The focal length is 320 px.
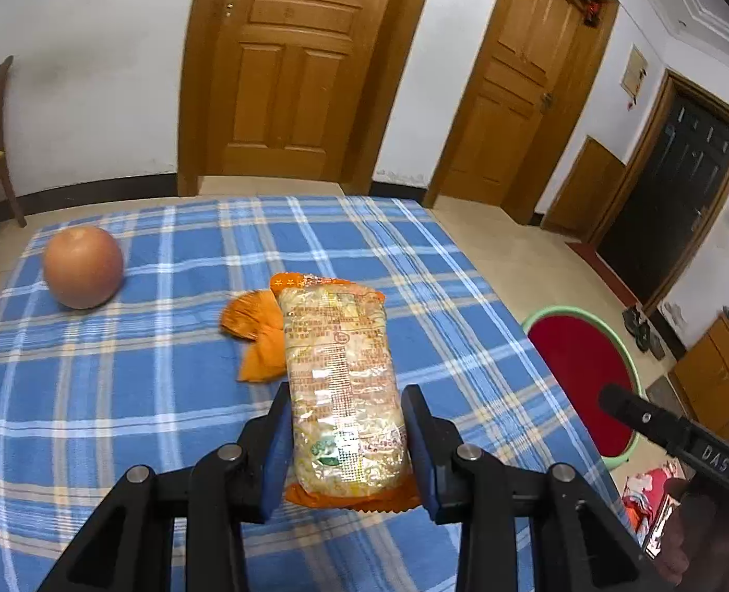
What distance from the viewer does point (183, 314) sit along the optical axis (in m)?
0.226

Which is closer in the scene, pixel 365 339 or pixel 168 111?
pixel 365 339

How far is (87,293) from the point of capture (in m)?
0.182

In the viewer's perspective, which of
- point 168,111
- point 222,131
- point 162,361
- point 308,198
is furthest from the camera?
point 222,131

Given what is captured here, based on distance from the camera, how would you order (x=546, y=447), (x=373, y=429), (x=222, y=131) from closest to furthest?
1. (x=373, y=429)
2. (x=546, y=447)
3. (x=222, y=131)

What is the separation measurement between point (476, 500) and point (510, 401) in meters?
0.215

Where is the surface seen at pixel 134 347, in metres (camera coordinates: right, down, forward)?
(-0.170, 0.037, 0.191)

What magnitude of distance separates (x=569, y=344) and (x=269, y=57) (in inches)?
65.06

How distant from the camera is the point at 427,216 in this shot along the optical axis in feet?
1.465

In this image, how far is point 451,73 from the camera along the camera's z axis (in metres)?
1.282

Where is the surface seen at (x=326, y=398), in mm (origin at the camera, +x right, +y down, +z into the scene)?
(-13, 34, 104)

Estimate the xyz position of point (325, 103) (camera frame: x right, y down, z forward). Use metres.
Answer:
(-0.193, -1.014, 1.457)

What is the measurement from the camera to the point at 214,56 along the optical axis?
1.089m

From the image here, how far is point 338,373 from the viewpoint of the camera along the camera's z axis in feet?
0.363

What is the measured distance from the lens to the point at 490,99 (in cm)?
162.6

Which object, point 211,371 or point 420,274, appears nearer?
point 211,371

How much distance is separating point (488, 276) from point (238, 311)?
1.468 metres

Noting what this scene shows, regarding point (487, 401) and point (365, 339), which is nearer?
point (365, 339)

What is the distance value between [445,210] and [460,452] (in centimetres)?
199.5

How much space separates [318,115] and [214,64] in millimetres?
625

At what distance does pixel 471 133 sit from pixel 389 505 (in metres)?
2.141

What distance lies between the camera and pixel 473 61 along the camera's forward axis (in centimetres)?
125.2

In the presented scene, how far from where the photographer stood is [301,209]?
0.376m
